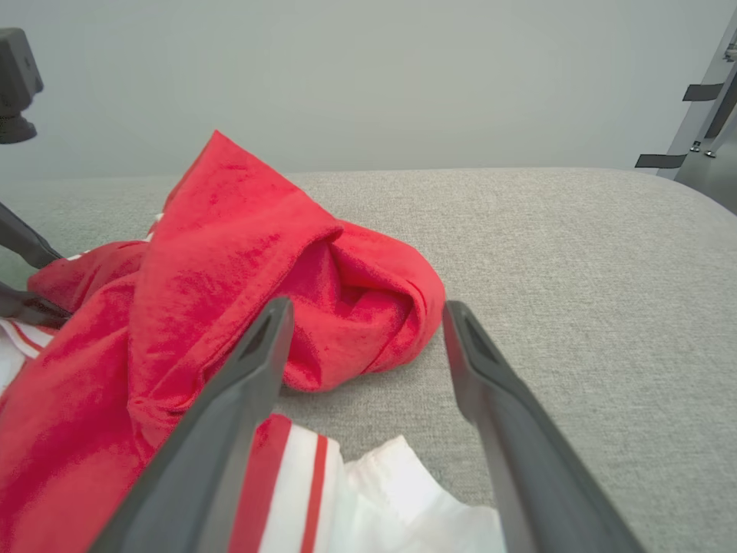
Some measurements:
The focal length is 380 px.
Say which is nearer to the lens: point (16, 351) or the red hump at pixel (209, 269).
red hump at pixel (209, 269)

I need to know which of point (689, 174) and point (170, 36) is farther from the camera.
point (689, 174)

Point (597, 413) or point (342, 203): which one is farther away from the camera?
point (342, 203)

